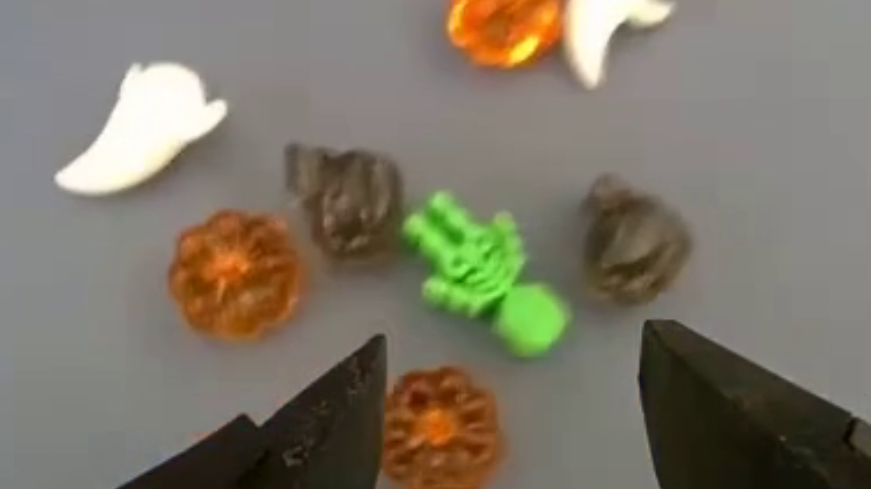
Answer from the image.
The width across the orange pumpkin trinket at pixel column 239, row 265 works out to 0.9 inches.
